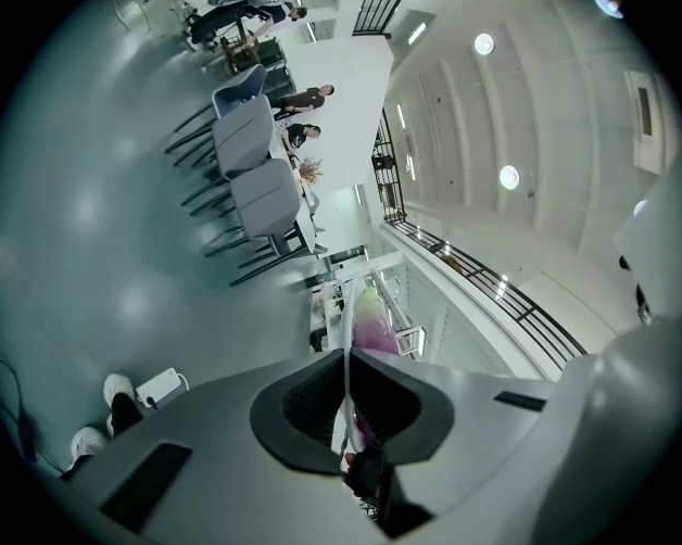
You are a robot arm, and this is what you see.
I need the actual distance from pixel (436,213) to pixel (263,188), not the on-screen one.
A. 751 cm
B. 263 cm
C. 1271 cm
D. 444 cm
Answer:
A.
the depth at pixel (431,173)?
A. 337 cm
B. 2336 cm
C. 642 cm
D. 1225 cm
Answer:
C.
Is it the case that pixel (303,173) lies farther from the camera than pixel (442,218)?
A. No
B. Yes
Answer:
A.
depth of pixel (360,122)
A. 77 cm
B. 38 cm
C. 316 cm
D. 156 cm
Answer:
C.
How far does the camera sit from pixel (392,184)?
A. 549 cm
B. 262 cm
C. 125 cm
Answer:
A.
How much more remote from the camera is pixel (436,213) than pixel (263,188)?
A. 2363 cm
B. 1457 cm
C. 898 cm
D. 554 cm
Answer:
D.
